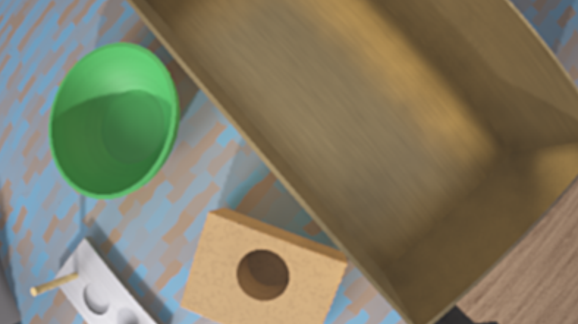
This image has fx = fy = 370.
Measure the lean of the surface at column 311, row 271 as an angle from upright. 90°
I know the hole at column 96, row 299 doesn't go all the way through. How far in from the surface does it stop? 0.4 cm
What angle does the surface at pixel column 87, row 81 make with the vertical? 25°
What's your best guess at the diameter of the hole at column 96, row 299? 2.8 cm
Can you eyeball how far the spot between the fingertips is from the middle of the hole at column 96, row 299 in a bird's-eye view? 19.6 cm
